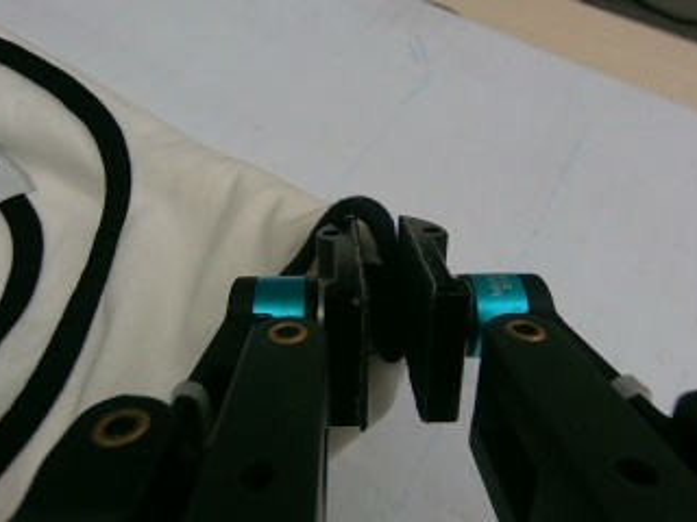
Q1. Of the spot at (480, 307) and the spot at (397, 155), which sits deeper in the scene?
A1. spot at (397, 155)

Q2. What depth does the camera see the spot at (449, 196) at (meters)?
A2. 0.182

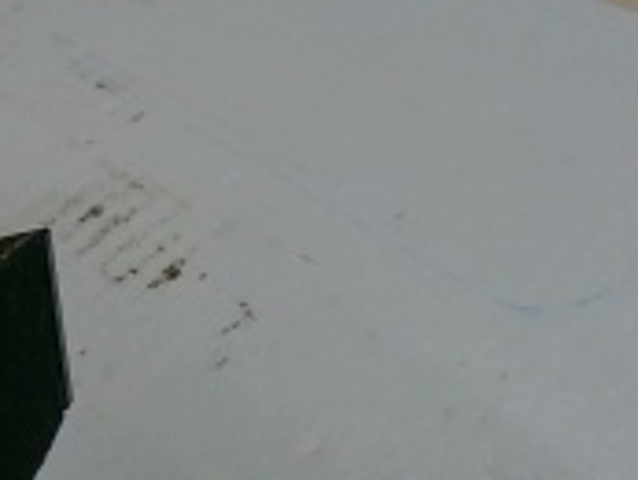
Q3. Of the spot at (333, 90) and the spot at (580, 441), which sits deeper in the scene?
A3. spot at (333, 90)

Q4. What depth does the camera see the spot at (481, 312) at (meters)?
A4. 0.259

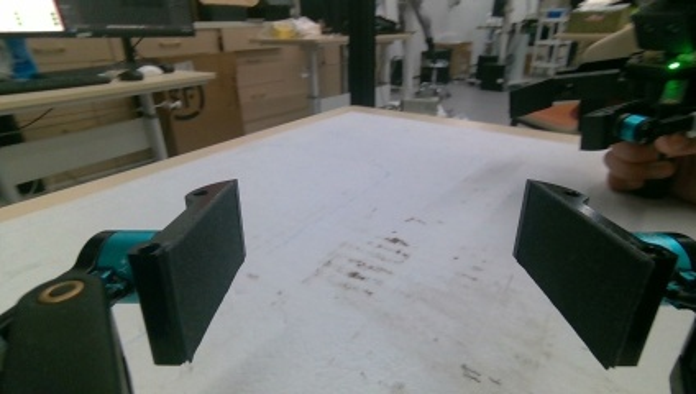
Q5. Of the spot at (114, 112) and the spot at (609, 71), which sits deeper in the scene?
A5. spot at (114, 112)

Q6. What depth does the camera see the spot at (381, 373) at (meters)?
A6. 0.152

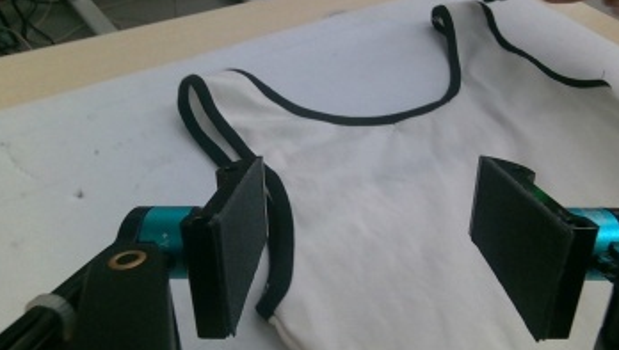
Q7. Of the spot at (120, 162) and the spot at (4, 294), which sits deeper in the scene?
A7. spot at (120, 162)

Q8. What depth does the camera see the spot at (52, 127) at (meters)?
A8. 0.256

